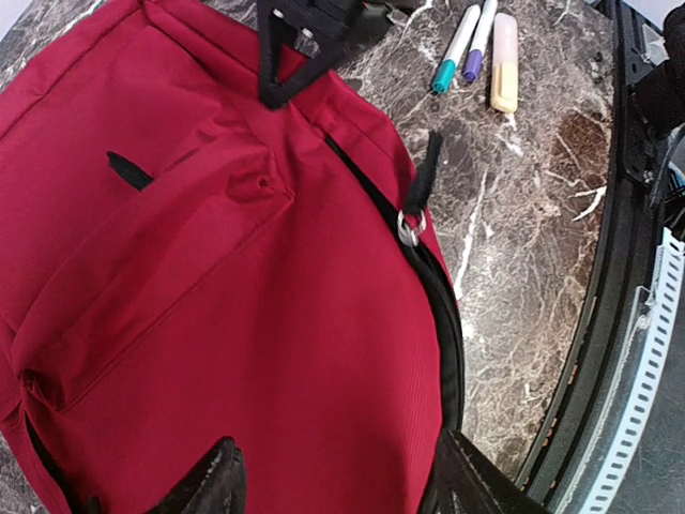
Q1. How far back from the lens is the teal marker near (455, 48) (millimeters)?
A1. 270 mm.

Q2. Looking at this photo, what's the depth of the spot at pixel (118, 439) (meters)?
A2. 0.181 m.

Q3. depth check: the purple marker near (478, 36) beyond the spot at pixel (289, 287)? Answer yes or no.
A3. Yes.

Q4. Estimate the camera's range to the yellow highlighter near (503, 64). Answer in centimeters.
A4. 26.0 cm.

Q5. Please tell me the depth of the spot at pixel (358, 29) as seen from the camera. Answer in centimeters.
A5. 15.1 cm.

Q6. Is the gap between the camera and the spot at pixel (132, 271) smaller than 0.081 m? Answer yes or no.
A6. No.

